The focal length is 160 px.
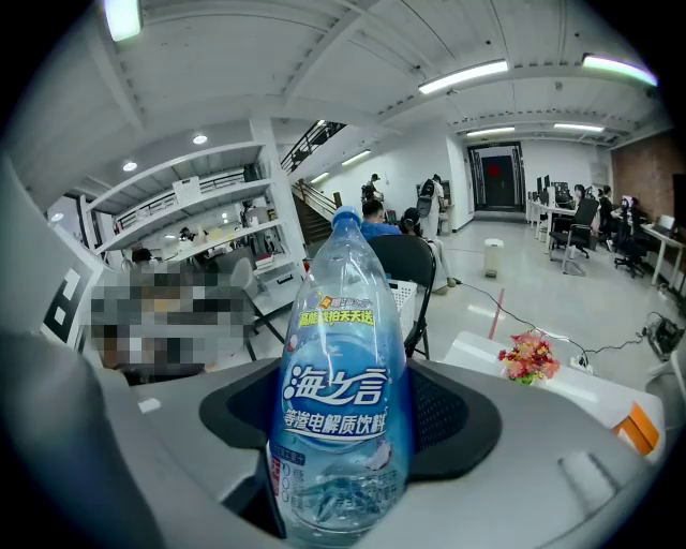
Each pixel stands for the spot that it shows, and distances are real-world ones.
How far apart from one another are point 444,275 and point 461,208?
11.461 feet

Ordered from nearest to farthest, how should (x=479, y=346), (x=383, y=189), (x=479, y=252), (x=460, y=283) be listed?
(x=479, y=346)
(x=460, y=283)
(x=479, y=252)
(x=383, y=189)

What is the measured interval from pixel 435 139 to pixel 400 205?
6.417ft

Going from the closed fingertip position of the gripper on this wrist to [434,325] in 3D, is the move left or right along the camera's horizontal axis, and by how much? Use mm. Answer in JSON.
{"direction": "right", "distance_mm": 732}

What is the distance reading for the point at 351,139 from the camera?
11.385 ft

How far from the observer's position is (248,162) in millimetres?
1517

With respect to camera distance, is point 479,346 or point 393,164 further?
point 393,164

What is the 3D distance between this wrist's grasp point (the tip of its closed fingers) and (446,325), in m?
1.334

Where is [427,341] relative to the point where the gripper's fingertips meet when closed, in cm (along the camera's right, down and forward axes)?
(40.2, 23.7, 57.8)

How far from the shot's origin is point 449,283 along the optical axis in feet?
5.050

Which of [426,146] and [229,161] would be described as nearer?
[229,161]

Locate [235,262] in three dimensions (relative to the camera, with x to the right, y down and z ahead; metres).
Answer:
(-0.982, -0.161, 1.314)

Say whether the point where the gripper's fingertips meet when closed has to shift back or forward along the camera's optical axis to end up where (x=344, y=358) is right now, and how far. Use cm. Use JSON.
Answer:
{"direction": "back", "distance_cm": 3.9}

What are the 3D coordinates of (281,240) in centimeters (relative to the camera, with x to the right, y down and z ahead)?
(-82.6, -52.4, 206.0)

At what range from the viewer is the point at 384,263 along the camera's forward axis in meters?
0.750

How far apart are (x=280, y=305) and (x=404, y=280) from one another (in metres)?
1.423

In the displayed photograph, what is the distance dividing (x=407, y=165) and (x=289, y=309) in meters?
4.468

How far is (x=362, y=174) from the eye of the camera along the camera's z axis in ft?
15.540

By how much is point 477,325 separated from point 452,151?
4299mm

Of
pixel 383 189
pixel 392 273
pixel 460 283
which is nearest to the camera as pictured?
pixel 392 273

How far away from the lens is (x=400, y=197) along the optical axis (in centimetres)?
419.1

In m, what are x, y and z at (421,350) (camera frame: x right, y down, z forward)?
(0.546, 0.488, 1.009)

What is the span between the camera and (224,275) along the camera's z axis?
1278 millimetres

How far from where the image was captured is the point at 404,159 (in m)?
3.572

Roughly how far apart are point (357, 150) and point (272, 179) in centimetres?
434.6

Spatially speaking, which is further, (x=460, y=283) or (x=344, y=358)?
(x=460, y=283)

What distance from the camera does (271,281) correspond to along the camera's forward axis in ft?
5.143
